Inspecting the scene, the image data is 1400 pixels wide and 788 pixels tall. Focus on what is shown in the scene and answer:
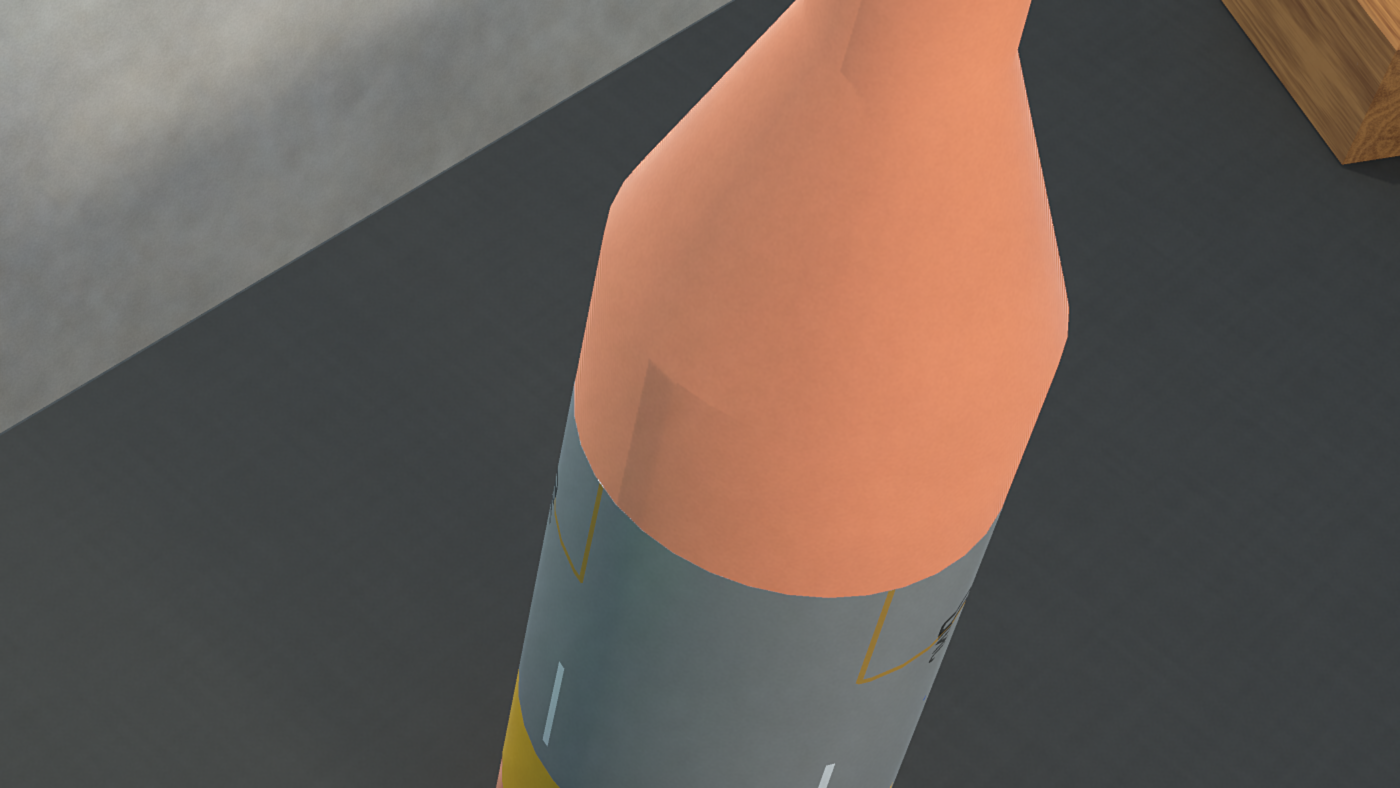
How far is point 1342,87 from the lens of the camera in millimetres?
742

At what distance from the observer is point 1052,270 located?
0.404m

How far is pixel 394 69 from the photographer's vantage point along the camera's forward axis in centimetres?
97.2

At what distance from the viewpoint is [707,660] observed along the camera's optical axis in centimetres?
43.2

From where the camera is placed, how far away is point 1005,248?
38.7 cm

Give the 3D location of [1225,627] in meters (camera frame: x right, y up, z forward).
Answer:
(0.127, -0.056, 0.626)

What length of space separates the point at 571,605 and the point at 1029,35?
366mm

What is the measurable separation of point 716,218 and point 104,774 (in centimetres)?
23.1

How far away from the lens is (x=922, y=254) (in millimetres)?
379

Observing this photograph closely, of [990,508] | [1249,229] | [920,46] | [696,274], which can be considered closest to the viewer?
[920,46]

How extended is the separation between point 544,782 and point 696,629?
0.241 feet

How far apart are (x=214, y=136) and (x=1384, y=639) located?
1.514ft

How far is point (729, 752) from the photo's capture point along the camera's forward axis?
449 millimetres

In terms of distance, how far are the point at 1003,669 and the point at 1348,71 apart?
0.234 meters

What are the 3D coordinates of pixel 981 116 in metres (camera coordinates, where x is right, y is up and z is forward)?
(0.040, 0.040, 0.373)

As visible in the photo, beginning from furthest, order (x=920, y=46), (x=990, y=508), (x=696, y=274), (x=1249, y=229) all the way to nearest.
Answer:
(x=1249, y=229)
(x=990, y=508)
(x=696, y=274)
(x=920, y=46)

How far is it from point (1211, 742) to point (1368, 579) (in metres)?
0.072

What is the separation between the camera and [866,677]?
0.439 metres

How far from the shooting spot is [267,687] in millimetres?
568

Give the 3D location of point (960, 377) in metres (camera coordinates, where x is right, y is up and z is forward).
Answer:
(0.039, 0.002, 0.390)

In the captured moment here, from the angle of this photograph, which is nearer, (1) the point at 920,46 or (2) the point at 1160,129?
(1) the point at 920,46
